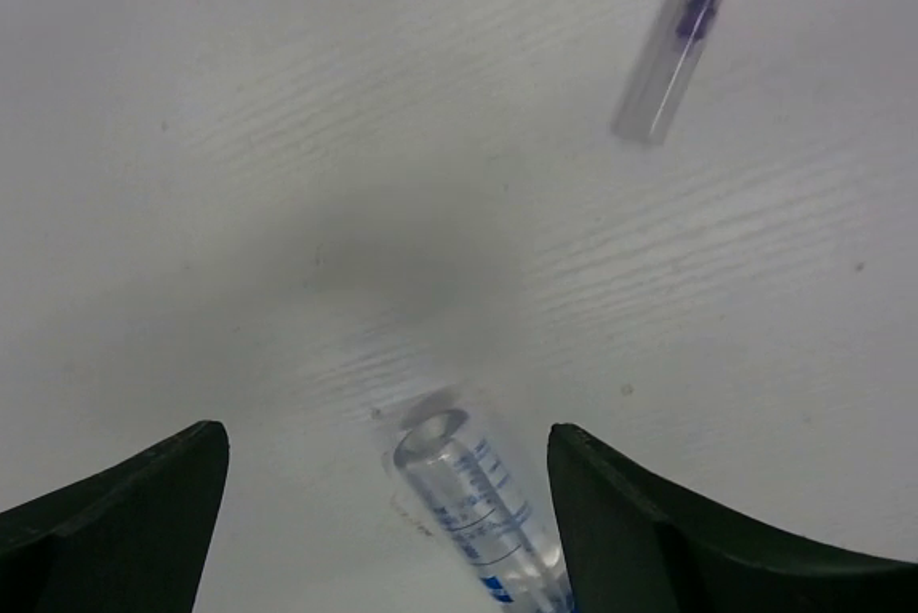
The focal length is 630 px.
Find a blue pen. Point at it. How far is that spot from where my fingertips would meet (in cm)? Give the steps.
Where the fingertips would meet: at (386, 435), depth ~ 14.9 cm
Blue pen: at (659, 79), depth ~ 19.1 cm
Ahead = object depth - fingertip depth = 19.1 - 14.9 = 4.2 cm
Right of the fingertips ~ 8.3 cm
Down from the fingertips ~ -10.5 cm
Total distance = sqrt(ahead**2 + right**2 + down**2) = sqrt(4.2**2 + 8.3**2 + (-10.5)**2) = 14.0 cm
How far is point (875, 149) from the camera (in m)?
0.195
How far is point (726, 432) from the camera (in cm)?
23.0
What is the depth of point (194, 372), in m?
0.234
